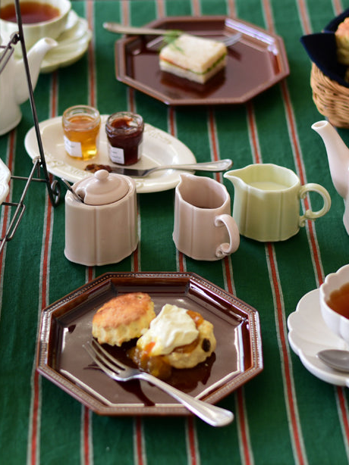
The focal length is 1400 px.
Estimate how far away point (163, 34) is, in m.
1.785
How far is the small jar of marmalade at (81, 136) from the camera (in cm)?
156.9
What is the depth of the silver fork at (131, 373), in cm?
127.0
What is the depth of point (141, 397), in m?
1.318
